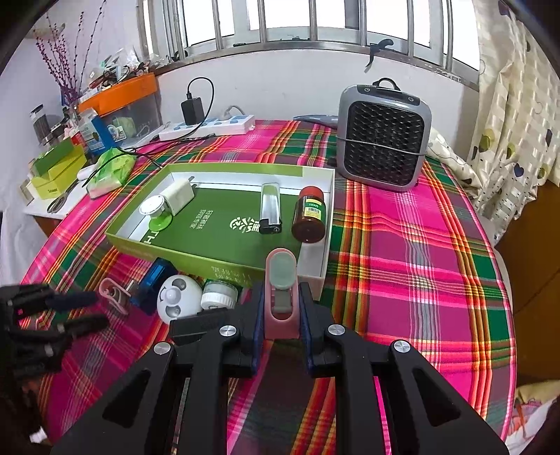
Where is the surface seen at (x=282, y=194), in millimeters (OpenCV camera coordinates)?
(5, -50, 260)

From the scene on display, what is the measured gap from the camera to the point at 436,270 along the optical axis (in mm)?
171

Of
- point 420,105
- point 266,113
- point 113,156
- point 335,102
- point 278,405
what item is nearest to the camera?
point 278,405

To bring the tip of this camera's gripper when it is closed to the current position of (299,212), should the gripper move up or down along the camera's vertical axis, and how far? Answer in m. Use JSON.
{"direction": "up", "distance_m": 0.057}

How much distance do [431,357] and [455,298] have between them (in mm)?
68

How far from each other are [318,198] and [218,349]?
6.68 inches

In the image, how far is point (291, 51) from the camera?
42.8 centimetres

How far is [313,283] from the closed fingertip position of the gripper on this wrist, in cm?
3.0

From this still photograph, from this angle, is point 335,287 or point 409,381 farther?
point 335,287

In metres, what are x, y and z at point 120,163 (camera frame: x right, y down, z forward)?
(-0.321, -0.146, 0.332)

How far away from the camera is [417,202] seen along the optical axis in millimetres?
247

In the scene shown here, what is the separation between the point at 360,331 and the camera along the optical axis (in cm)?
14.3

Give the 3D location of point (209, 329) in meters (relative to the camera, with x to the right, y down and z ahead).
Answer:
(-0.046, 0.063, 0.129)

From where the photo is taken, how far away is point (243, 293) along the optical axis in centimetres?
17.5

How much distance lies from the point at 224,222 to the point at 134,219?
12.8cm

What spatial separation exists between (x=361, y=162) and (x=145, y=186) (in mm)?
283

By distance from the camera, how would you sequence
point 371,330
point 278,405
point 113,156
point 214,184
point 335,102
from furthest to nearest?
point 335,102 > point 113,156 > point 214,184 > point 371,330 > point 278,405

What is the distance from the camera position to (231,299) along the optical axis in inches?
5.90

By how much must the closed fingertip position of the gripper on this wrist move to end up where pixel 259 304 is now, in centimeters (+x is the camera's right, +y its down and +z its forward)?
(-1.0, -0.4, -3.2)

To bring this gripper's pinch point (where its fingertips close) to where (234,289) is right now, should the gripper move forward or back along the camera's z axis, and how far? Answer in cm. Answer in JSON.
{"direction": "forward", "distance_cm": 3.0}

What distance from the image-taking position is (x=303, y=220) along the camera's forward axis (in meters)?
0.186

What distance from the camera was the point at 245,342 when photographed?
0.073 metres

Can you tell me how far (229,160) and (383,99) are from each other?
0.816 ft

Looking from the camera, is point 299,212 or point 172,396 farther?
point 299,212

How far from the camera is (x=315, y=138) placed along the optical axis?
394mm

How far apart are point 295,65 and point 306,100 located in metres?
0.111

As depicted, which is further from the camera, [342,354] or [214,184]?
[214,184]
